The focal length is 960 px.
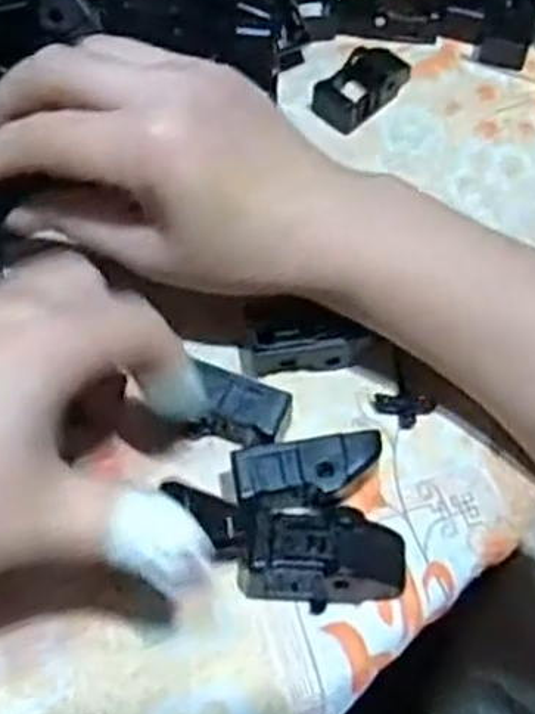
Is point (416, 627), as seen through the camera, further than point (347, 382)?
No

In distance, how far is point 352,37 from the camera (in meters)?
0.434

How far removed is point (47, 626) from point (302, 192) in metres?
0.152

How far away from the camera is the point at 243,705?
302 millimetres

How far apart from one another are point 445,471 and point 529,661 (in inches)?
11.82

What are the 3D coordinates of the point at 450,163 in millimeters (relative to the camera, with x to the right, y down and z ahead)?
(79, -83, 403)

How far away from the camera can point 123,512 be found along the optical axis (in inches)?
9.94

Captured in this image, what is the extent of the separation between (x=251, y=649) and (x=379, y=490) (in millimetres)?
64

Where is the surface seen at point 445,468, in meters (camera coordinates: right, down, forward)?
(0.062, 0.038, 0.338)

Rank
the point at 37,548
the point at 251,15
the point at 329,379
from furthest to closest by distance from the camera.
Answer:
the point at 251,15
the point at 329,379
the point at 37,548

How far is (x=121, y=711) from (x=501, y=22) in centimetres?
32.0

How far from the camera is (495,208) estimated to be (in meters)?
0.390

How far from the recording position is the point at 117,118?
287mm

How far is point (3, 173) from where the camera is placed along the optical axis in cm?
31.0

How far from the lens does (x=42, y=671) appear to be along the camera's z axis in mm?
306

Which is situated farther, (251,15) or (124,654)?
(251,15)

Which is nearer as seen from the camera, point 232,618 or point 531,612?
point 232,618

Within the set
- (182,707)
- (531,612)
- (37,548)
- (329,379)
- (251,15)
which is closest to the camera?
(37,548)

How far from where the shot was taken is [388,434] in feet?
1.123

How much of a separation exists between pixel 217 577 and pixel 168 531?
0.069 meters

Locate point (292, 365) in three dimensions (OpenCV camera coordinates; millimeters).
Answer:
(9, 2, 347)

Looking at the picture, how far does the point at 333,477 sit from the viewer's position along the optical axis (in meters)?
0.314

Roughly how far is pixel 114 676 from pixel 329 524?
0.075 metres
